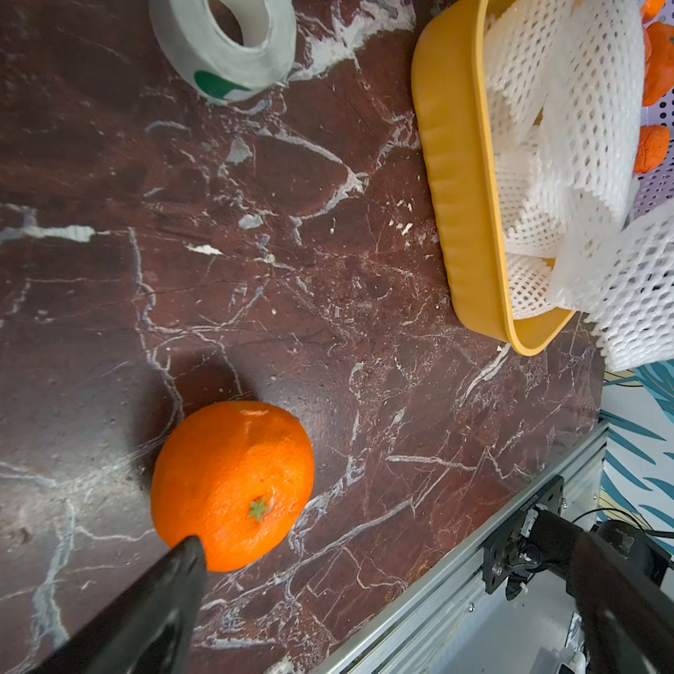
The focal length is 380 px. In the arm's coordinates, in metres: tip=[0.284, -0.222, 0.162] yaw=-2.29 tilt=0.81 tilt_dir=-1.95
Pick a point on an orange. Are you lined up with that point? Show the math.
Orange: at (233, 471)
Spot straight below the gripper: (214, 412)
Gap right in the picture ≈ -0.001 m
Gap up in the picture ≈ -0.020 m
Picture right, in the arm's axes = (cos(yaw), sin(yaw)) = (cos(-2.29), sin(-2.29)) = (-0.659, -0.752)
Picture up, in the arm's axes = (-sin(yaw), cos(yaw)) = (0.752, -0.659)
Move = gap right × picture right + gap up × picture up = -0.001 × (-0.659, -0.752) + (-0.020) × (0.752, -0.659) = (-0.014, 0.014) m
Goal = tip + move = (0.284, -0.222) + (-0.014, 0.014) = (0.270, -0.208) m
Length of the move = √((-0.014)² + 0.014²) = 0.01980 m
Lined up (within 0.02 m)? 0.01980 < 0.02, so yes
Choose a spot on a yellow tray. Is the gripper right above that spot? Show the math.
Yellow tray: at (447, 62)
Spot straight below the gripper: (214, 412)
Gap right in the picture ≈ 0.144 m
Gap up in the picture ≈ 0.167 m
Picture right, in the arm's axes = (cos(yaw), sin(yaw)) = (cos(-2.29), sin(-2.29)) = (-0.659, -0.752)
Picture up, in the arm's axes = (-sin(yaw), cos(yaw)) = (0.752, -0.659)
Move = gap right × picture right + gap up × picture up = 0.144 × (-0.659, -0.752) + 0.167 × (0.752, -0.659) = (0.031, -0.218) m
Goal = tip + move = (0.284, -0.222) + (0.031, -0.218) = (0.315, -0.440) m
Length of the move = √(0.031² + (-0.218)²) = 0.220 m
Lined up (within 0.02 m)? 0.220 ≥ 0.02, so no
